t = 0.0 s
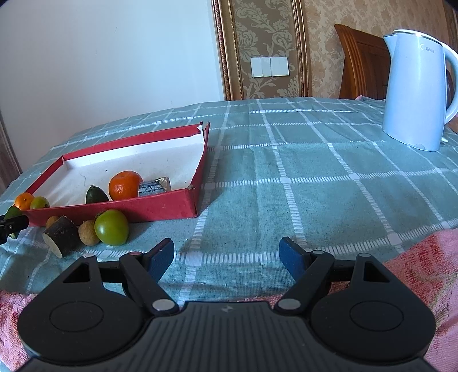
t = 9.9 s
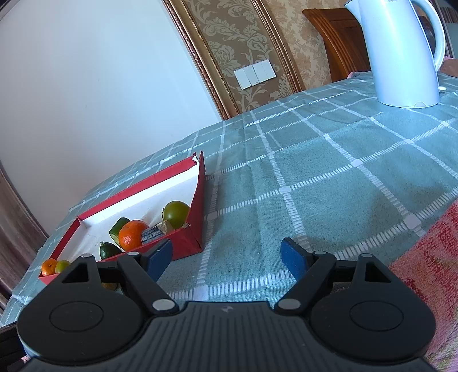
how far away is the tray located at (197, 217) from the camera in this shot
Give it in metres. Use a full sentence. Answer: The depth of the tray located at (197, 217) is 0.224 metres.
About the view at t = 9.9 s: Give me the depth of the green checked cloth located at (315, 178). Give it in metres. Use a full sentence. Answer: The distance between the lens and the green checked cloth located at (315, 178) is 0.222 metres.
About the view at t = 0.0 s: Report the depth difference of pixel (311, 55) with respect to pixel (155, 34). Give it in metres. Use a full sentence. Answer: The additional distance from the camera to pixel (311, 55), beyond pixel (155, 34), is 0.138 metres.
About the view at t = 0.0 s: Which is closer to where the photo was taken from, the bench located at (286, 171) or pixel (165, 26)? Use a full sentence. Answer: Looking at the bench located at (286, 171) and pixel (165, 26), the camera sits closer to the bench located at (286, 171).
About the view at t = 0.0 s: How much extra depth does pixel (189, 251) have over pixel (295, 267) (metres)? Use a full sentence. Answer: Pixel (189, 251) sits deeper in the scene than pixel (295, 267), by 0.064 metres.
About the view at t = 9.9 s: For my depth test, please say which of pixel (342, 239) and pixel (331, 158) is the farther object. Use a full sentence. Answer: For pixel (342, 239) versus pixel (331, 158), the deeper object is pixel (331, 158).
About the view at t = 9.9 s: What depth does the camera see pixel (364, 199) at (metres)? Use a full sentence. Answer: Pixel (364, 199) lies at roughly 0.163 metres from the camera.
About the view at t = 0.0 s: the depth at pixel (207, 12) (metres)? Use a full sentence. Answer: In camera coordinates, pixel (207, 12) has a depth of 0.684 metres.
